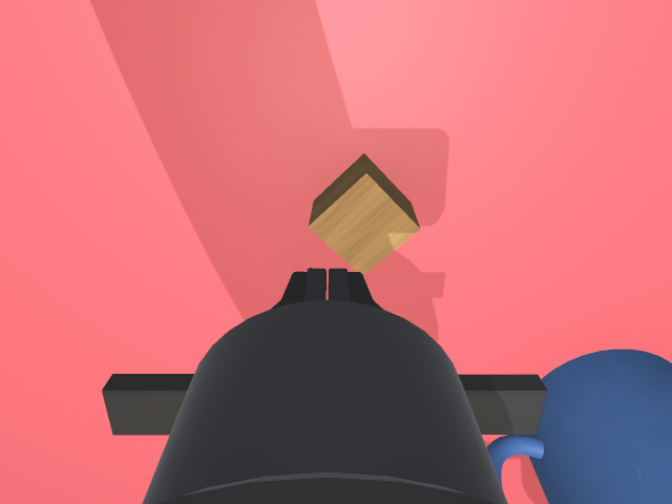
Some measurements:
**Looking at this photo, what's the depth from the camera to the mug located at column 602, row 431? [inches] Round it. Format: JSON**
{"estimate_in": 8}

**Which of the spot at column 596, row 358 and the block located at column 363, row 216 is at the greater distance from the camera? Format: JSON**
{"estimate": "spot at column 596, row 358"}

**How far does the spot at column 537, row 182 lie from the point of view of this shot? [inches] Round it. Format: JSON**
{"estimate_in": 8}

